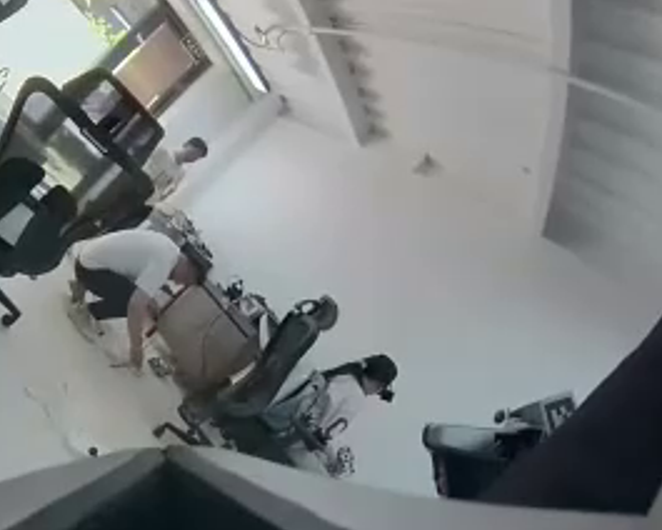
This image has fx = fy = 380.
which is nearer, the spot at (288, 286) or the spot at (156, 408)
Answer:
The closer one is the spot at (156, 408).
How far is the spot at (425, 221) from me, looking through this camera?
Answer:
It's about 4.81 meters away.
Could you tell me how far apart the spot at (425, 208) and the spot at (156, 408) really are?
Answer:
It's about 3.79 meters.
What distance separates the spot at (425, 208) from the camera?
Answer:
Looks like 4.88 meters.
